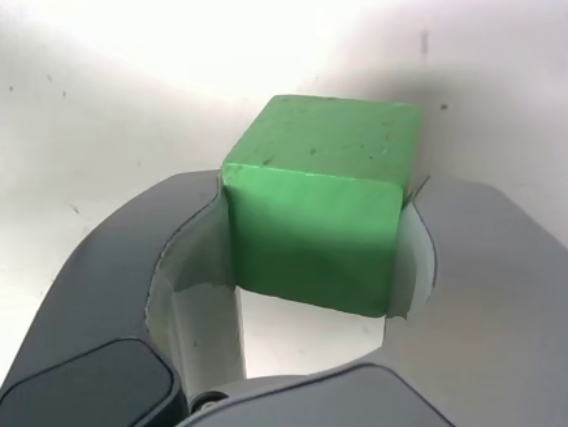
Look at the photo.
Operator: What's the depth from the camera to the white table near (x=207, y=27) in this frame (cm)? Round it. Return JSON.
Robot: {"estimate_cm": 25}
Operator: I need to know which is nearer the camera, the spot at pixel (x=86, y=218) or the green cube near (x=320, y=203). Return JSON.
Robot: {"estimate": "green cube near (x=320, y=203)"}
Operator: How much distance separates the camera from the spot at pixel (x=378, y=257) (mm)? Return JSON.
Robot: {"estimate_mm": 110}
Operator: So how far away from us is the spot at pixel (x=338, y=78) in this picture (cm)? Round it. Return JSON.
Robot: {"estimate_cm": 25}
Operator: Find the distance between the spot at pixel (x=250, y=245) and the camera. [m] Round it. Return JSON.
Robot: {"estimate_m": 0.12}
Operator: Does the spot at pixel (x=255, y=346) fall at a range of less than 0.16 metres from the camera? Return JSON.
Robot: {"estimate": false}
